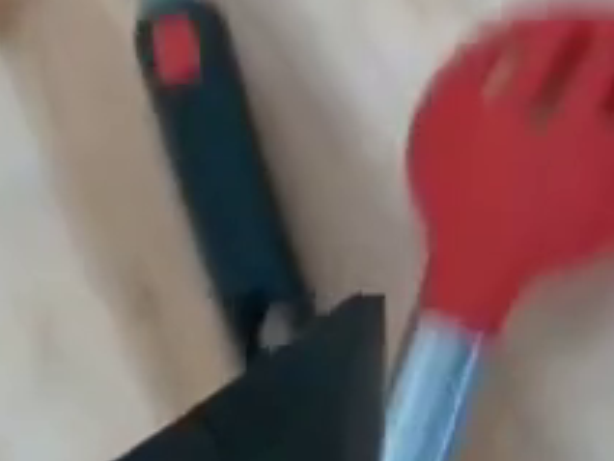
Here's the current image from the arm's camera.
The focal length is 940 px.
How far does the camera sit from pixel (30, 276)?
approximately 28.1cm
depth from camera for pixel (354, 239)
approximately 25.1cm
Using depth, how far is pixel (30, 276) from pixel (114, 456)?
approximately 6.1cm
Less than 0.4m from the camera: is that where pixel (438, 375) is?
yes
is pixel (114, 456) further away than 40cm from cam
no
